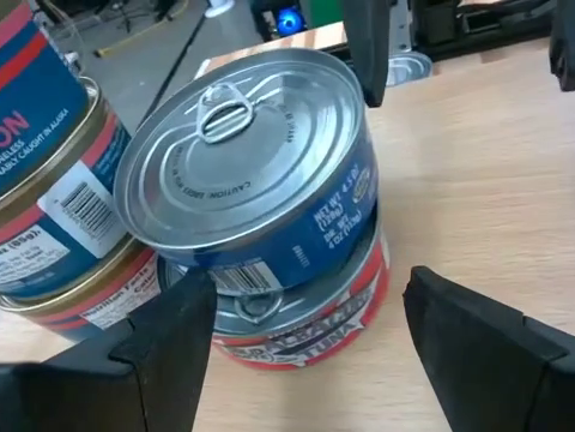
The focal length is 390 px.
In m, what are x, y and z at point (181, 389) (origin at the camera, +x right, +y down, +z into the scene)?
(-0.021, 0.035, 0.076)

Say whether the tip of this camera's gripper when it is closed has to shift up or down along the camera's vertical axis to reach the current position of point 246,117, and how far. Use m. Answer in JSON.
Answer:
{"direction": "up", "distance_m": 0.048}

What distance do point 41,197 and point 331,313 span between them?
92 mm

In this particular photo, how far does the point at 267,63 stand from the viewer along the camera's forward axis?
0.393ft

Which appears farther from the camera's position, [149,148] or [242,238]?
[149,148]

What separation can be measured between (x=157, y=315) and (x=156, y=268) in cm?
7.8

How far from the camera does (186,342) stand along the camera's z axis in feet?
0.258

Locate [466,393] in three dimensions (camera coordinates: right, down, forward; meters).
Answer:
(0.036, 0.035, 0.078)

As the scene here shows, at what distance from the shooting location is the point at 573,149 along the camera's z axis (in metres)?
0.156

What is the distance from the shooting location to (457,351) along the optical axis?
0.265ft

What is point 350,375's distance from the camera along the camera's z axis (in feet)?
0.414

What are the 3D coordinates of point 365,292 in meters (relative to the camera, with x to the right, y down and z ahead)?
(0.024, 0.024, 0.123)

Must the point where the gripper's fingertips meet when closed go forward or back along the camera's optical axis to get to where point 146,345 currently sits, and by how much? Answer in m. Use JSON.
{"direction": "back", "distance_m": 0.047}

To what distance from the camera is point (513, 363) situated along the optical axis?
6.5 cm

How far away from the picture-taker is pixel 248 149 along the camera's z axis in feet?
0.335

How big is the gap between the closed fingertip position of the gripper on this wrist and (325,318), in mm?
12

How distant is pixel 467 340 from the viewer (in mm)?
77

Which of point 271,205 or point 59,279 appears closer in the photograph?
point 271,205

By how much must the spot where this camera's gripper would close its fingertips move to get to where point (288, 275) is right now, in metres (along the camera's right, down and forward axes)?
(-0.006, -0.005, -0.009)

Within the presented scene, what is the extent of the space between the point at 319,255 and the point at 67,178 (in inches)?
3.16

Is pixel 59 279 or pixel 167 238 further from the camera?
pixel 59 279

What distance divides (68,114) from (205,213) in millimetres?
61

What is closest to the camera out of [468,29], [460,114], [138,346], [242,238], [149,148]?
[138,346]

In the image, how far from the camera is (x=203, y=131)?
0.367 ft

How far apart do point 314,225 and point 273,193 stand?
0.040ft

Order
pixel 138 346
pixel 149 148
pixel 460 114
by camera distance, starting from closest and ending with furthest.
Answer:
pixel 138 346, pixel 149 148, pixel 460 114
